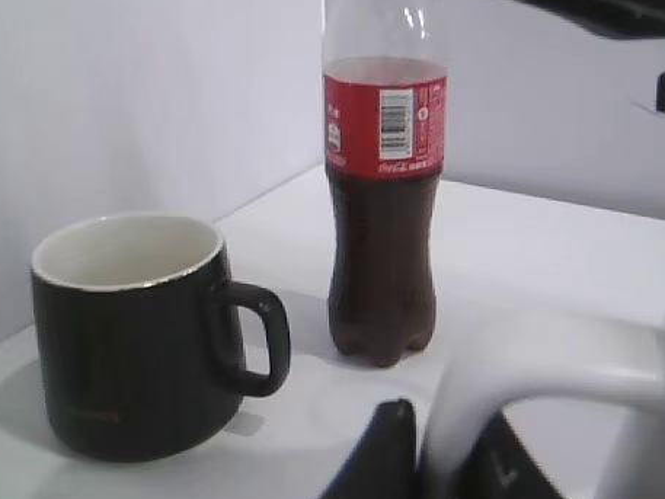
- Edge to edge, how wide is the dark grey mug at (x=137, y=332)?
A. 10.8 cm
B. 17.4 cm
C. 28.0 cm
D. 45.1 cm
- A. 10.8 cm
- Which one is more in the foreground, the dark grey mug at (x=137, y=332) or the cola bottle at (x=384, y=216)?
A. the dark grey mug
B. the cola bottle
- A. the dark grey mug
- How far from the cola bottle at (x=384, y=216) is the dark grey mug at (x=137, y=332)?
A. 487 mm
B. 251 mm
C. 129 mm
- C. 129 mm
